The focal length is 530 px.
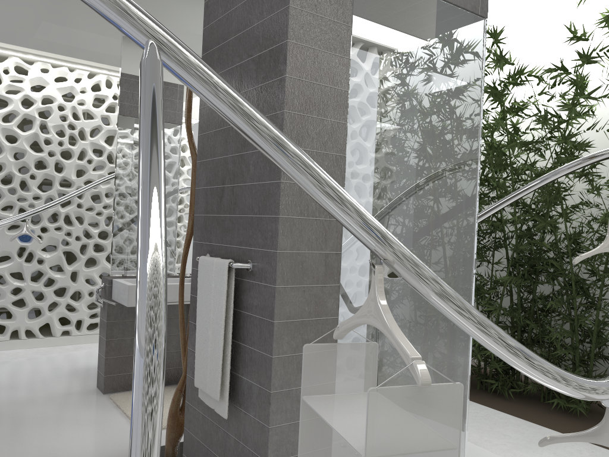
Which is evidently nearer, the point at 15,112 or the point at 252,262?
the point at 252,262

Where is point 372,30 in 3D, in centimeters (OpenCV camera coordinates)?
(29, -84, 224)

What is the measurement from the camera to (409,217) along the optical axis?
2.40 meters

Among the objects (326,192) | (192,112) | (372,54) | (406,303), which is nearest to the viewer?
(326,192)

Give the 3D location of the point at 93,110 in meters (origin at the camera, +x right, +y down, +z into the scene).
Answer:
(-2.41, -1.35, 6.03)

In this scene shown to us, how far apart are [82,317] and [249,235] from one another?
4591 millimetres

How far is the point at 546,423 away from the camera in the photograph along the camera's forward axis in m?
4.28

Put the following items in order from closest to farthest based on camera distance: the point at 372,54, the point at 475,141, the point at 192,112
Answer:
the point at 372,54 → the point at 475,141 → the point at 192,112

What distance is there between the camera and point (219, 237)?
94.8 inches

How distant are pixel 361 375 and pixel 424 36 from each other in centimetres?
171

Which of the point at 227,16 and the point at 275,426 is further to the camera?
the point at 227,16

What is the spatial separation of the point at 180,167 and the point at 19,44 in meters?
2.44

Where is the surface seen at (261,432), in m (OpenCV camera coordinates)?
(-0.17, 0.79, 2.04)

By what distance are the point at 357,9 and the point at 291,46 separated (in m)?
0.39

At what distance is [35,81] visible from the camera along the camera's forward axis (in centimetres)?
571

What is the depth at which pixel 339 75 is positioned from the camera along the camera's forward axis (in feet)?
7.03

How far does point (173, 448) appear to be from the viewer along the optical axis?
289 centimetres

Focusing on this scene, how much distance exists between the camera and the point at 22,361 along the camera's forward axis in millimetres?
4653

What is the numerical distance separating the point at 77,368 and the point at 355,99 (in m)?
3.61

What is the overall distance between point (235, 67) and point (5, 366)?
3608 mm

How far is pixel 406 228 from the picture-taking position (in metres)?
2.39

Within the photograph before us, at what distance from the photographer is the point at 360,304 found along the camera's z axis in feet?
7.37
